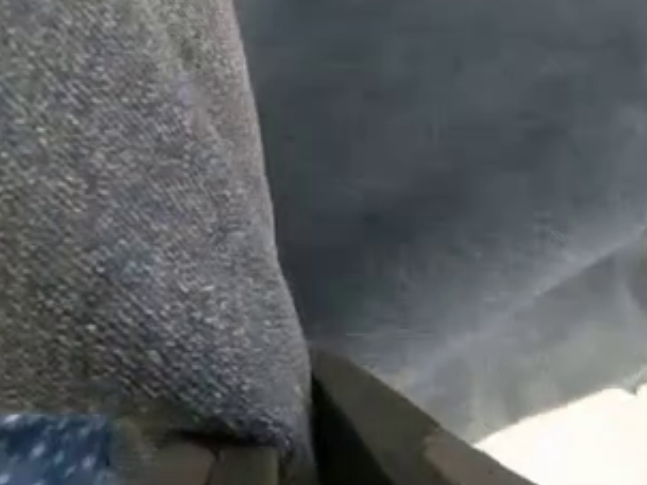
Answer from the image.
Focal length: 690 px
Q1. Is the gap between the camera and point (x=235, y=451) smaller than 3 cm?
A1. No.

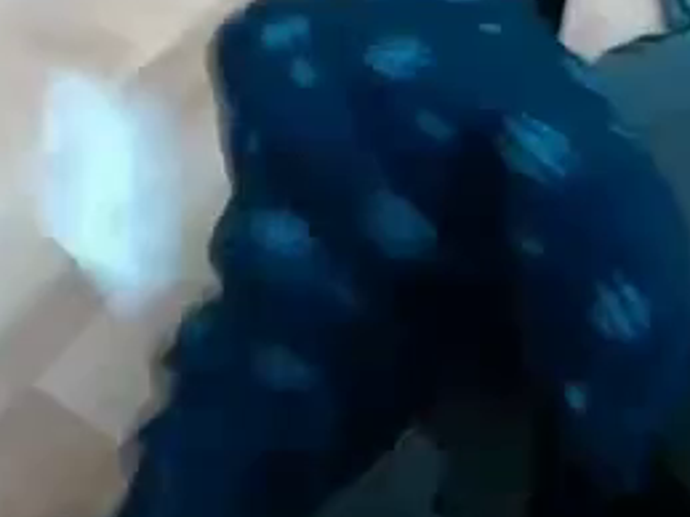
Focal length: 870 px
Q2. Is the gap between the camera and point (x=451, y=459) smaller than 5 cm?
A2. No.

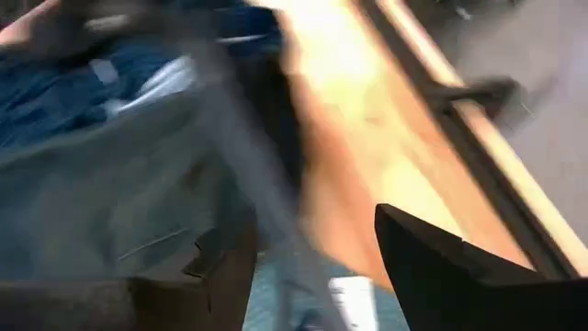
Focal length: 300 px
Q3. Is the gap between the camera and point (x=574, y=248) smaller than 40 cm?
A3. Yes.

